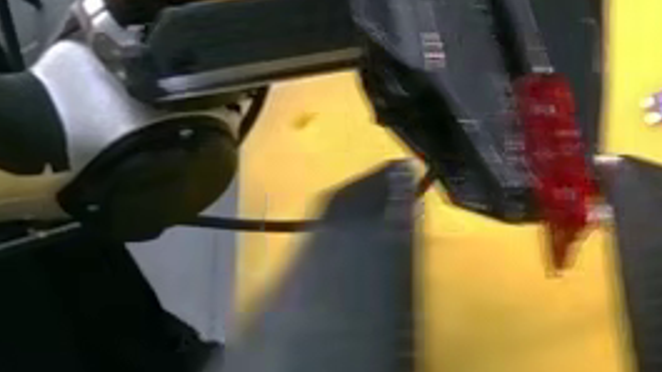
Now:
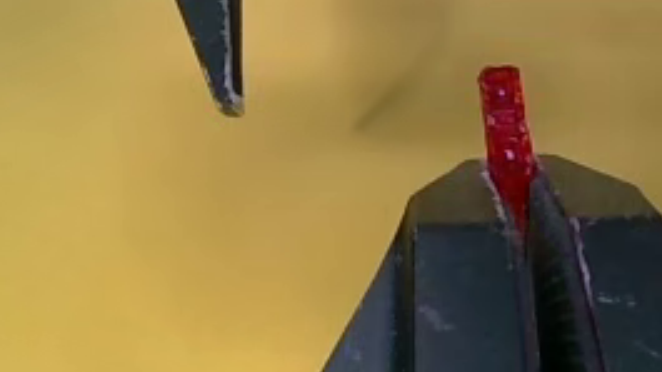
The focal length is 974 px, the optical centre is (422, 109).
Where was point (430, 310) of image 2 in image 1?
on the gripper
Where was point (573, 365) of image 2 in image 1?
on the gripper
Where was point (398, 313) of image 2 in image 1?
on the gripper
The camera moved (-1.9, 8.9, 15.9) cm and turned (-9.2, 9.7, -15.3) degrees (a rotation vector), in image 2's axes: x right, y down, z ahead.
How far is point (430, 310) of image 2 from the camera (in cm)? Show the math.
Match in image 1: it moves with the camera, so can't triangulate
Depth by eye ≈ 6.9 cm
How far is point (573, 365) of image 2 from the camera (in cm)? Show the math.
Match in image 1: it moves with the camera, so can't triangulate
Depth by eye ≈ 6.8 cm
